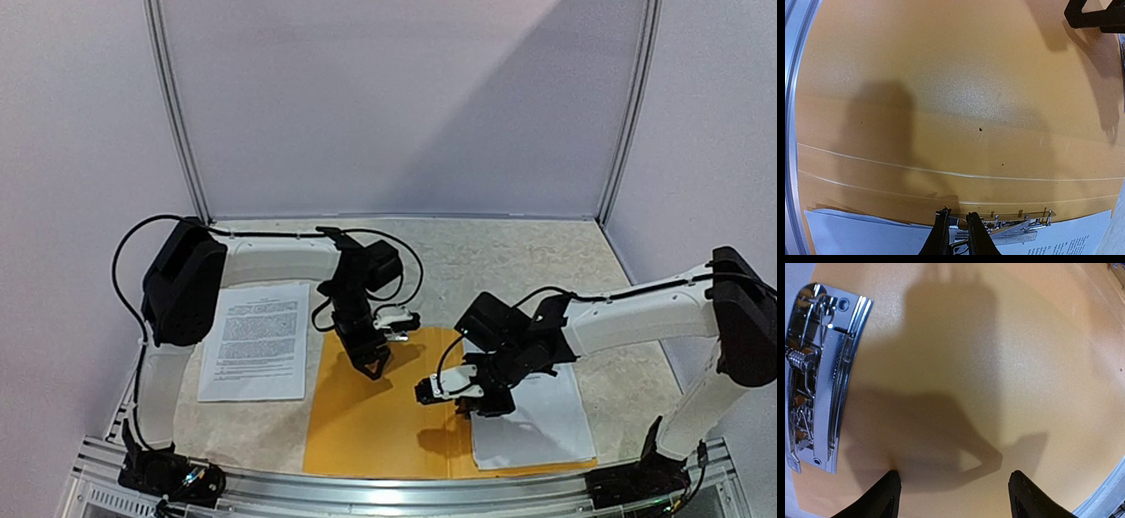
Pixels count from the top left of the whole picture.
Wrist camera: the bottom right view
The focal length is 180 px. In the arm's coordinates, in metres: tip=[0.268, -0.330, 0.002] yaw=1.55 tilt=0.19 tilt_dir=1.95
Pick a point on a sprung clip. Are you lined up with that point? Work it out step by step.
Sprung clip: at (822, 380)
Where the gripper would land: (952, 475)
Offset right in the picture ≈ -0.056 m
Offset up in the picture ≈ 0.064 m
Picture right, in the arm's axes = (cos(yaw), sin(yaw)) = (cos(1.55), sin(1.55)) = (0.021, 1.000)
Picture up, in the arm's axes = (-sin(yaw), cos(yaw)) = (-1.000, 0.021)
Move = offset right × picture right + offset up × picture up = -0.056 × (0.021, 1.000) + 0.064 × (-1.000, 0.021) = (-0.065, -0.055) m
Target = tip + move = (0.268, -0.330) + (-0.065, -0.055) = (0.203, -0.385) m
Distance to move = √((-0.065)² + (-0.055)²) = 0.085 m
Lined up (within 0.02 m)? 0.085 ≥ 0.02, so no
